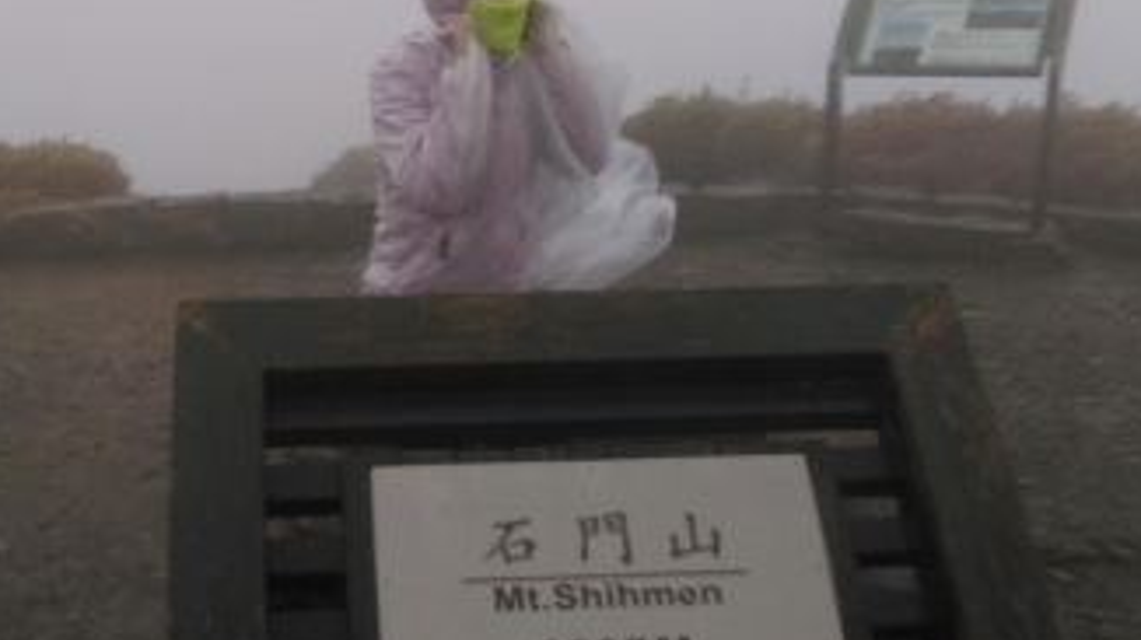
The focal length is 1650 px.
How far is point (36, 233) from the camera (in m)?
7.270
